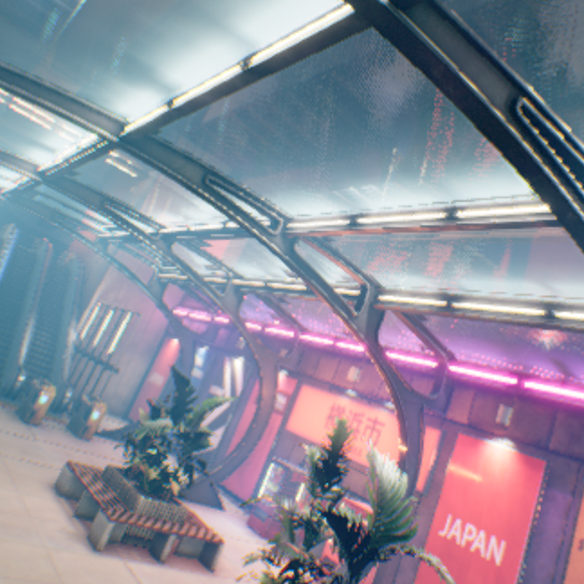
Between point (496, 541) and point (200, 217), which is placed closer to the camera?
point (496, 541)

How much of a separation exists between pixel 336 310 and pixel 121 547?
20.8 ft

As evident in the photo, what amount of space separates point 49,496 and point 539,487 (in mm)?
10893

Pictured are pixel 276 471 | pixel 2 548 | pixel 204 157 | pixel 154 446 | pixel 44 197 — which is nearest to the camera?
pixel 2 548

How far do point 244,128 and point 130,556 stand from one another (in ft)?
74.0

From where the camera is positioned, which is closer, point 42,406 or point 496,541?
point 496,541

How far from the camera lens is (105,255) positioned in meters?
24.3

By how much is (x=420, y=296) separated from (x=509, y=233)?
573 inches

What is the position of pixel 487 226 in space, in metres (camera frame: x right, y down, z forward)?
(2.68, -0.91, 7.49)

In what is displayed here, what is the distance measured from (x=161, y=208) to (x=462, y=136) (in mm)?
19347

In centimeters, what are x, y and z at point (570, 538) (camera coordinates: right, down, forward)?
(569, 492, 1165)

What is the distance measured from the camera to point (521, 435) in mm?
13447

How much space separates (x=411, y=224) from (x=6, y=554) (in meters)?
8.37

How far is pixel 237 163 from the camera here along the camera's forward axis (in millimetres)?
34638

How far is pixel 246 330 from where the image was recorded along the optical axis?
1977 cm

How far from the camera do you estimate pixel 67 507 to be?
14.1m

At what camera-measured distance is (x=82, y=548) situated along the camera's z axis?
12.0 meters

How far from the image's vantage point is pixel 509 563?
12.5 meters

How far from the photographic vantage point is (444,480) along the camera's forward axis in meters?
14.6

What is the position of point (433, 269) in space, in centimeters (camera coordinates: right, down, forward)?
(1356, -229, 5312)

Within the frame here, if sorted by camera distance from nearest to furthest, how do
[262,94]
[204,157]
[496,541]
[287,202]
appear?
1. [496,541]
2. [262,94]
3. [204,157]
4. [287,202]

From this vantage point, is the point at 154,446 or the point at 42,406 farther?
the point at 42,406

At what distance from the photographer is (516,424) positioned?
44.8 ft
